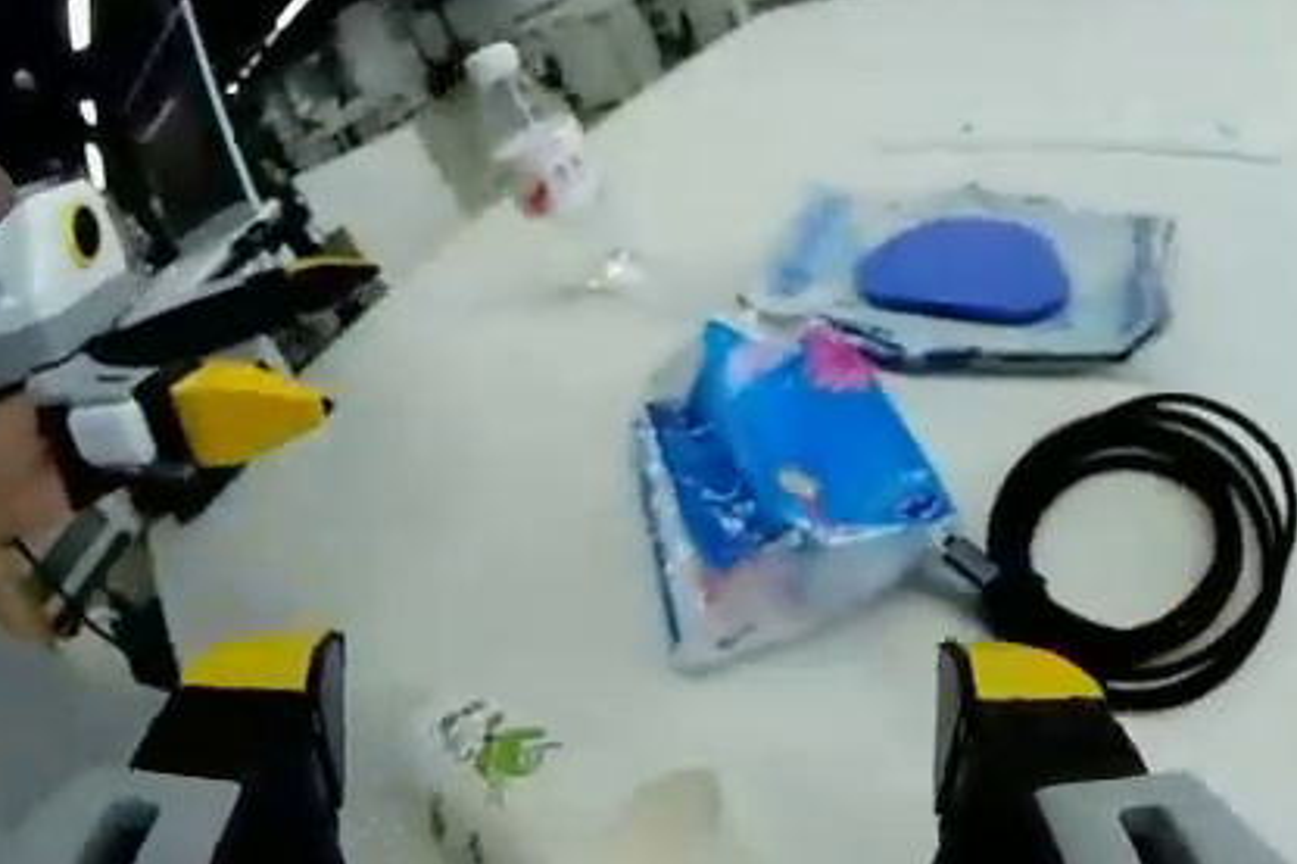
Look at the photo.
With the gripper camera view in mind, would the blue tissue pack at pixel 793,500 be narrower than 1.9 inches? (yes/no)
no
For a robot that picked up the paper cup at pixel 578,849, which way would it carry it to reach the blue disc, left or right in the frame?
right
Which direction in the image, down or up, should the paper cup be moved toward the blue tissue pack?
up
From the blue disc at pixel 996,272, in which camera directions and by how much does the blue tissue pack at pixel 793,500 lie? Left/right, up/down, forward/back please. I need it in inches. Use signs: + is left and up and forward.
(4.7, -3.2, -3.1)
